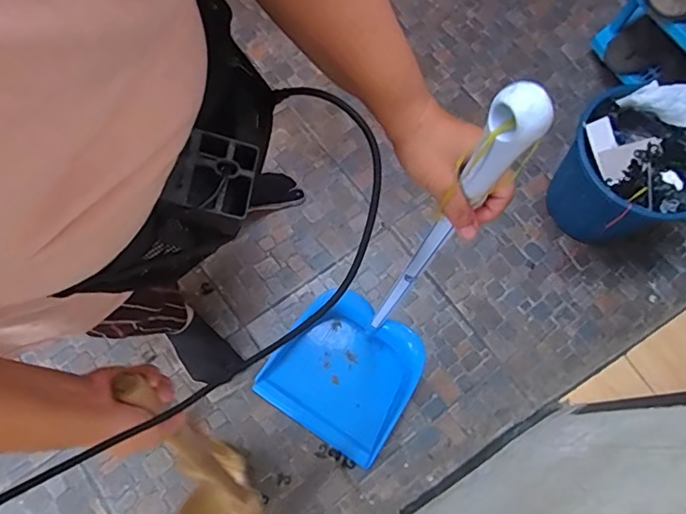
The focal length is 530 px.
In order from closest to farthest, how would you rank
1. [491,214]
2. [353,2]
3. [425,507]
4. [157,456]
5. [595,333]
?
[353,2], [491,214], [425,507], [157,456], [595,333]

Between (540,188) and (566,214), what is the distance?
3.65 inches

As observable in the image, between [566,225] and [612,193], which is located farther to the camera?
[566,225]

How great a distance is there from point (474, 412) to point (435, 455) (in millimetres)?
119

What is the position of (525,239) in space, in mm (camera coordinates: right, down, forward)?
(422, -40, 1222)

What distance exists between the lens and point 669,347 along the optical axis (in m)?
1.12

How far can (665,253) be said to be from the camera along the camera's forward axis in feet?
4.00

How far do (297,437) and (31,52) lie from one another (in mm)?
970

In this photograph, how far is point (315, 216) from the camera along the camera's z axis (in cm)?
120.2

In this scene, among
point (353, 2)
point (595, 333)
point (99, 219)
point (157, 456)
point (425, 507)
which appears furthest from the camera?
point (595, 333)

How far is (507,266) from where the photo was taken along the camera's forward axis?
1.20 meters

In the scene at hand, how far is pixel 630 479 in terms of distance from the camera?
0.55 meters

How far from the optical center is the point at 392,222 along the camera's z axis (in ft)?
4.00

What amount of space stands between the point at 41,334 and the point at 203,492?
0.63 m

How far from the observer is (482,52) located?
1.38m

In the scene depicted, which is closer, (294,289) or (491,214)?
(491,214)

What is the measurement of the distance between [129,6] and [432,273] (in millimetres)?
1019

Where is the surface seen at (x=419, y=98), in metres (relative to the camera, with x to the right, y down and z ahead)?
(0.056, -0.118, 0.391)

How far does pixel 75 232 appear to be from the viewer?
0.27m

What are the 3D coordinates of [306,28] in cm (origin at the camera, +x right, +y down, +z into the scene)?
(-2.5, -15.7, 36.1)

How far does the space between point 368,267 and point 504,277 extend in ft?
1.01

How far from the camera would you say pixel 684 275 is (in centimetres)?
120.5

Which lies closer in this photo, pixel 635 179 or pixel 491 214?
pixel 491 214
